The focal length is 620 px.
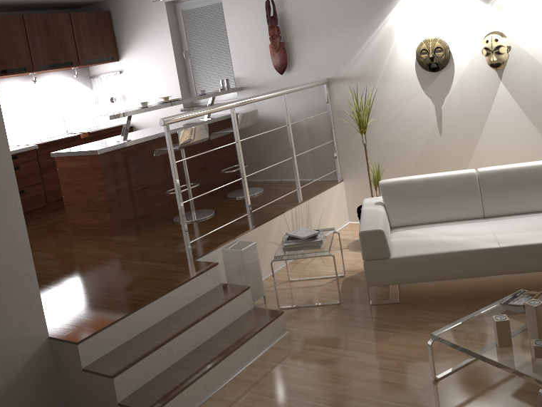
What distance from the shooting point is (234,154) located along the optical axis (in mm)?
6970

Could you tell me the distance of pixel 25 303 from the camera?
3.54 meters

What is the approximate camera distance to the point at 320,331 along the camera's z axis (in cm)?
419

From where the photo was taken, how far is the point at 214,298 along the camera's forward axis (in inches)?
167

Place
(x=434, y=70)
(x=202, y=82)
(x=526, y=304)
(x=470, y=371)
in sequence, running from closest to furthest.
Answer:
(x=526, y=304) < (x=470, y=371) < (x=434, y=70) < (x=202, y=82)

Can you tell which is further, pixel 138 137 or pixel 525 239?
pixel 138 137

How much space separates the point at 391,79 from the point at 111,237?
2931 mm

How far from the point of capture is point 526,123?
518 centimetres

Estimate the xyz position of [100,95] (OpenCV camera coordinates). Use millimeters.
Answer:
(-2234, -1412, 8070)

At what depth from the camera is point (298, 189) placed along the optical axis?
576 centimetres

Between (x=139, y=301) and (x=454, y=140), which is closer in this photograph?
(x=139, y=301)

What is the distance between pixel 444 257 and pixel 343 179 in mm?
2359

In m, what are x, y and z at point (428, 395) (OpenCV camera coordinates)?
(0.80, 0.96, 3.30)

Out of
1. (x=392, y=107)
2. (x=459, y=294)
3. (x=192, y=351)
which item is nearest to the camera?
(x=192, y=351)

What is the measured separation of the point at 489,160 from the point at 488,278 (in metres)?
1.33

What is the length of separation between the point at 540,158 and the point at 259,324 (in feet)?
9.27

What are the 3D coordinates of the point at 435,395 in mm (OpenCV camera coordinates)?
(831, 961, 3283)

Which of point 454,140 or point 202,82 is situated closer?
point 454,140

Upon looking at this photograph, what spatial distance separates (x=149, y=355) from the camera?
3614 millimetres

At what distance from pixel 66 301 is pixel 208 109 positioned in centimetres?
167

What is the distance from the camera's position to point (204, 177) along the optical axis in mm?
6570

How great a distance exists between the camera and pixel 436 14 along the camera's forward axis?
5324 millimetres

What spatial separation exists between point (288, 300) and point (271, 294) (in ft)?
0.70
